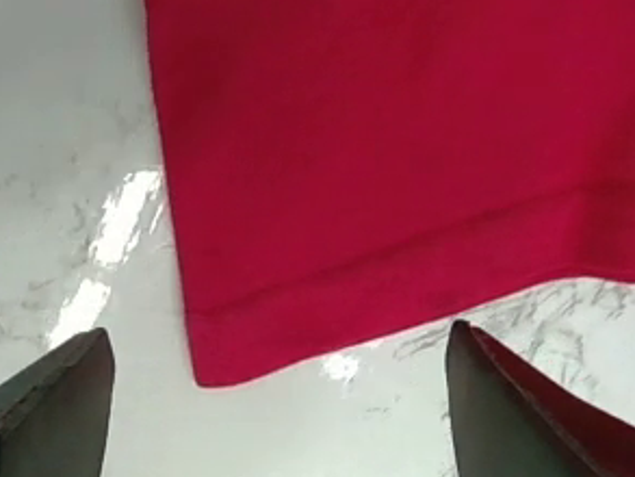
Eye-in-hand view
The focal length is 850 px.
The distance between the lens and the point at x=562, y=356 is 24.6 cm.
Of the point at x=152, y=328 and the point at x=627, y=315, nearest the camera position is the point at x=152, y=328.
Of the point at x=350, y=400 and the point at x=449, y=7, the one in front from the camera's view is the point at x=449, y=7.
The distance from the camera to the point at x=96, y=243 is 18.0 cm.
The z-distance from the camera to the point at x=5, y=324 is 18.1 cm.
